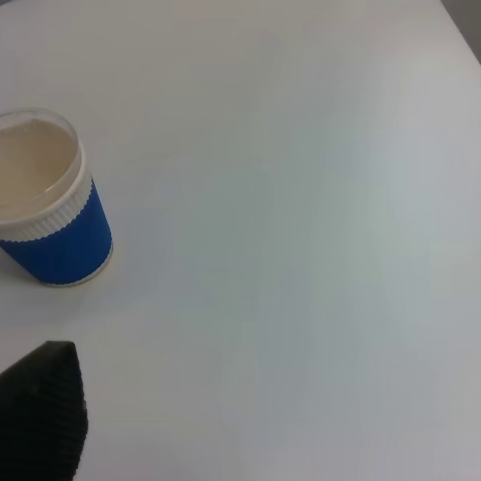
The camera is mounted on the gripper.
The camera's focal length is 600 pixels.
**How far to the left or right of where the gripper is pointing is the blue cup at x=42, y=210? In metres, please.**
0.145 metres to the left

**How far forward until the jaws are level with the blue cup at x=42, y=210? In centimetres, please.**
21.7 centimetres

